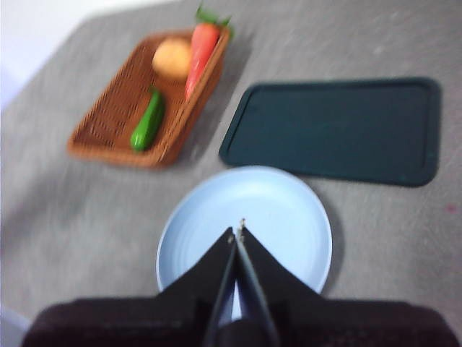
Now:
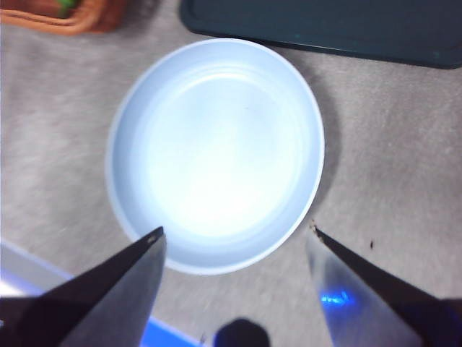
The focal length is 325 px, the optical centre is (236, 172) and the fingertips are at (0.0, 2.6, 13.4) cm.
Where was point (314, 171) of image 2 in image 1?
[326, 254]
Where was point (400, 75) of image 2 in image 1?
[381, 191]
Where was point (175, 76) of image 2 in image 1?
[216, 192]
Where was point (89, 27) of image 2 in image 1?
[155, 162]
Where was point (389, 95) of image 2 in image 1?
[375, 205]
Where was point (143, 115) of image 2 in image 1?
[188, 220]
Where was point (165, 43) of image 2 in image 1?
[208, 173]
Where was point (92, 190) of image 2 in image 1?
[134, 281]
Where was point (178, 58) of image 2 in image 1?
[220, 180]
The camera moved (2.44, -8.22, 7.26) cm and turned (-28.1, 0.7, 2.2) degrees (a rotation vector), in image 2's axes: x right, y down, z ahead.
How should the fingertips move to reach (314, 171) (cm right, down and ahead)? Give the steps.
Same point in image 1: (326, 254)
Lens distortion: small
With the camera's turn undone = (326, 254) rotated by (28.1, -0.7, -2.2) degrees = (322, 88)
Shift in y = 88 - 171 = -83 px
Pixels from centre = 88 - 172 = -84 px
Depth = (focal length * move down - pixels from centre * move ahead) / shift = (325 * (-8.22) - (-84) * 7.26) / (-83) = (-2671.5 - (-609.84)) / (-83) = -2061.66 / (-83) = 24.8 cm
Right of the camera = (x - centre x) * depth / focal length = (314 - 236) * 24.8 / 325 = 6.0 cm
Down from the camera = (y - centre y) * depth / focal length = (171 - 172) * 24.8 / 325 = -0.1 cm
From the fingertips = (right, down, depth) - fingertips = (6.0, -0.1, 24.8) - (0.0, 2.6, 13.4) = (6.0, -2.7, 11.4) cm
Between the fingers? no
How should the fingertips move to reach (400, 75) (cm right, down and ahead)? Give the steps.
Same point in image 1: (381, 191)
Lens distortion: small
With the camera's turn undone = (381, 191) rotated by (28.1, -0.7, -2.2) degrees = (388, 16)
Shift in y = 16 - 75 = -59 px
Pixels from centre = 16 - 172 = -156 px
Depth = (focal length * move down - pixels from centre * move ahead) / shift = (325 * (-8.22) - (-156) * 7.26) / (-59) = (-2671.5 - (-1132.56)) / (-59) = -1538.94 / (-59) = 26.1 cm
Right of the camera ≈ 13.0 cm
Down from the camera ≈ -7.7 cm
From the fingertips = (right, down, depth) - fingertips = (13.0, -7.7, 26.1) - (0.0, 2.6, 13.4) = (13.0, -10.3, 12.7) cm
Between the fingers? no
